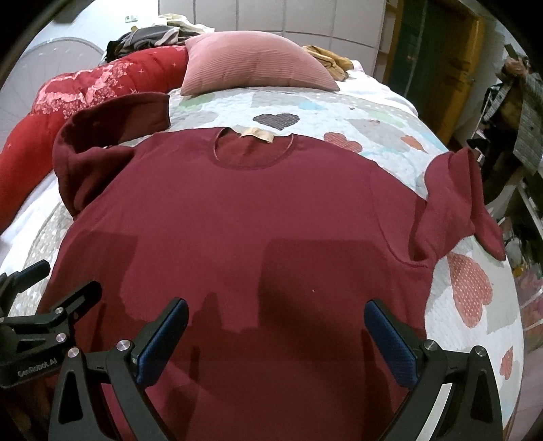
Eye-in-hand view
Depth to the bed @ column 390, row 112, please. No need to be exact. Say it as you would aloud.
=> Thirty-seven centimetres
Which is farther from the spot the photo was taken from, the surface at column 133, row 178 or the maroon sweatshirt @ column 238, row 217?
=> The surface at column 133, row 178
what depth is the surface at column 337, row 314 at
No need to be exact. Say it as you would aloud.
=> Twelve centimetres
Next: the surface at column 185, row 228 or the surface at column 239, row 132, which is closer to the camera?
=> The surface at column 185, row 228
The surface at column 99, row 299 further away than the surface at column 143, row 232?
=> No
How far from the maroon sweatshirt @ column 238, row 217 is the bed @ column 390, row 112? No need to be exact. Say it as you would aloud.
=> Forty-six centimetres
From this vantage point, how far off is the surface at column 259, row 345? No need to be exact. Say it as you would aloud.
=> Eleven centimetres
